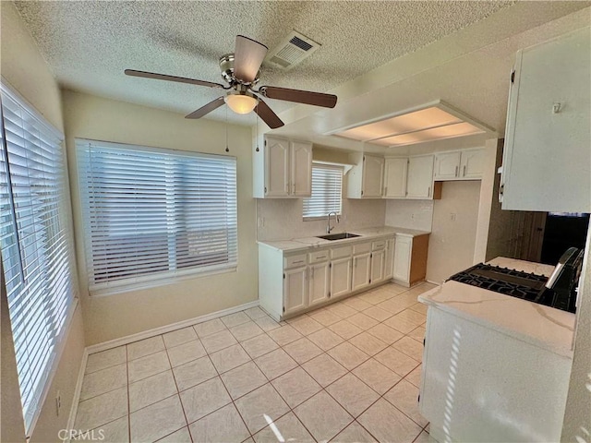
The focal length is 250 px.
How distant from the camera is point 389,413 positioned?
1.77m

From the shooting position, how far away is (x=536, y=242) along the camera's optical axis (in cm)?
378

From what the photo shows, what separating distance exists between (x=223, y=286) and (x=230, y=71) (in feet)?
8.02

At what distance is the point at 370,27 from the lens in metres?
1.25

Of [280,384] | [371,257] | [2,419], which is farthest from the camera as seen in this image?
[371,257]

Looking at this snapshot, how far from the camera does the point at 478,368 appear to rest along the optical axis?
1.35m

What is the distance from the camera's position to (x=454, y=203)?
3.94 m

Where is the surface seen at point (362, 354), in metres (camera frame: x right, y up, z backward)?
(0.65, -1.31, -2.40)

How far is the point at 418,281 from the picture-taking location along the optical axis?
425cm

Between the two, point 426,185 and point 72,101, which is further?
point 426,185

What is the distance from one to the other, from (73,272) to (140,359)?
3.28 feet

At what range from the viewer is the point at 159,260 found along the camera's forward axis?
2.66 metres

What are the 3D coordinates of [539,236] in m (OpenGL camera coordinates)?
(3.75, -0.23, -3.77)

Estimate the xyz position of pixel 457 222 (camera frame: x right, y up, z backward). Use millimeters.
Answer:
(2587, -22, -3920)

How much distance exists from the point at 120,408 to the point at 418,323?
3018mm

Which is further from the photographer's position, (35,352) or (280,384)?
(280,384)

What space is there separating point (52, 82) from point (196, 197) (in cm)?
141

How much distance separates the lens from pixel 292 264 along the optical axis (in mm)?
2975

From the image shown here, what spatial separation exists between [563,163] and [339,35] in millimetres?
1203

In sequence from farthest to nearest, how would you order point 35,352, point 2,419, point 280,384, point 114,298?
1. point 114,298
2. point 280,384
3. point 35,352
4. point 2,419

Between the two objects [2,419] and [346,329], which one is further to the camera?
[346,329]

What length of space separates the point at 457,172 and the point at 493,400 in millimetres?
3131

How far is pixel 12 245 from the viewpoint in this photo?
1.11 m
